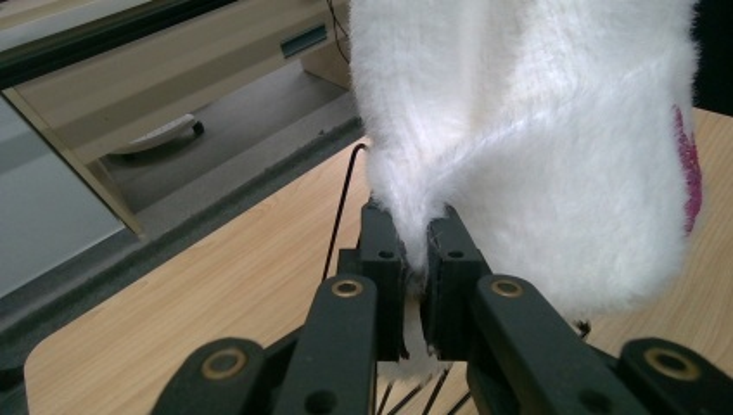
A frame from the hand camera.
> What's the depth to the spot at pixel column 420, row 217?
Estimated at 0.10 m.
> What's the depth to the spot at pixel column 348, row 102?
Estimated at 1.81 m.
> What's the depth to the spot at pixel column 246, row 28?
Estimated at 1.30 m.
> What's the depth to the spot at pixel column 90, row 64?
Estimated at 1.07 m.
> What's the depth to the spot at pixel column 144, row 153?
Estimated at 1.76 m.
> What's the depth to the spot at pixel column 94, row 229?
Estimated at 1.25 m.
